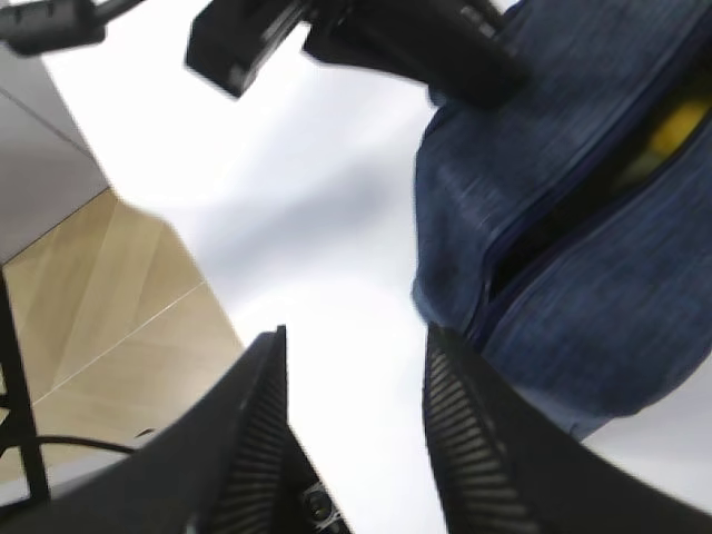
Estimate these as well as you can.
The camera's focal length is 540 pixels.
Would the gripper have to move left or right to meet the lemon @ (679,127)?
I'd say right.

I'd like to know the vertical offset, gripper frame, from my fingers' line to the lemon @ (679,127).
3.8 cm up relative to the gripper axis.

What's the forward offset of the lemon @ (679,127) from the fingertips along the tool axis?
That'd be 5.9 cm.

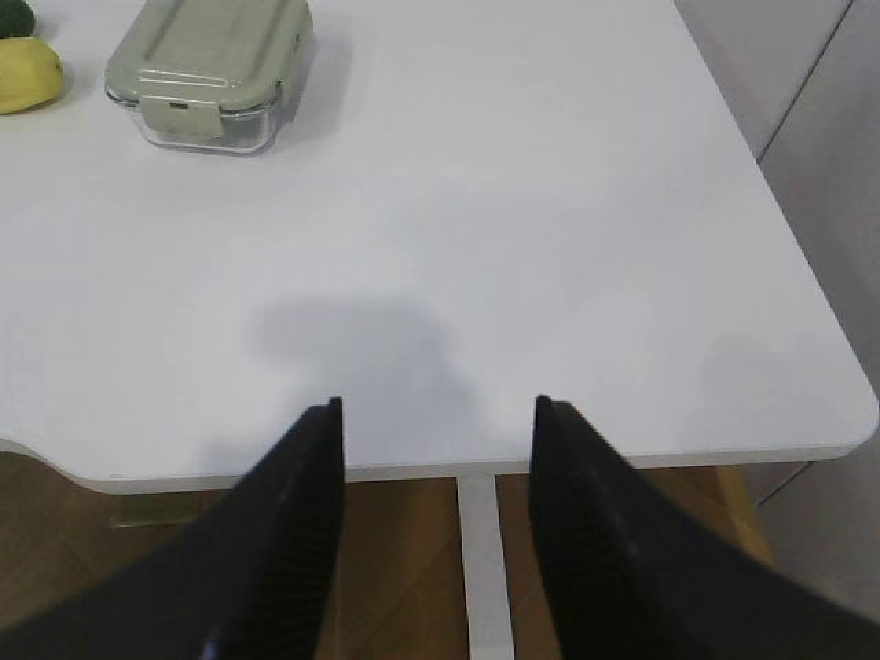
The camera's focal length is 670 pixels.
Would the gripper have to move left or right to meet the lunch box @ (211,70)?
I'd say left.

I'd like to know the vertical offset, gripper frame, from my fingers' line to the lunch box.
3.4 cm up relative to the gripper axis.

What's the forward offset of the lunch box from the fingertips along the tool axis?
That'd be 31.8 cm.

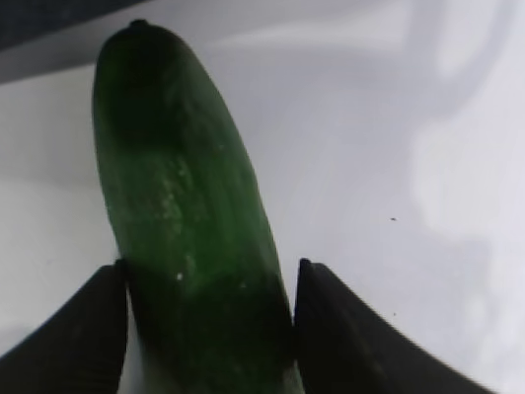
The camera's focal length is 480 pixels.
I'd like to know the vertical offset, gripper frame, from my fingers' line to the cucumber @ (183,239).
2.1 cm up relative to the gripper axis.

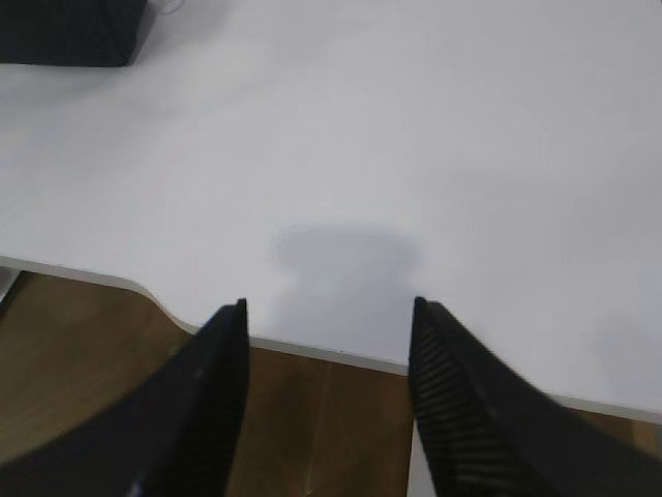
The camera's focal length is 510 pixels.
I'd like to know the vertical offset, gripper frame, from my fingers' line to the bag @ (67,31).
4.6 cm up relative to the gripper axis.

